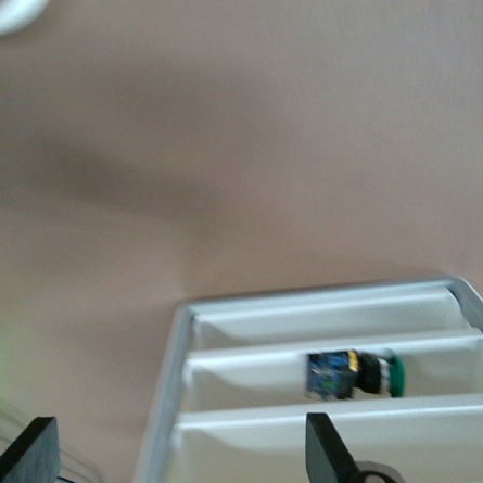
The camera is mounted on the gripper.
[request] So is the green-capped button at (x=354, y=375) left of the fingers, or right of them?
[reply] right
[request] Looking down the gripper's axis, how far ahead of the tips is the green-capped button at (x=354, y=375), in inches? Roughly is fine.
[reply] about 7 inches
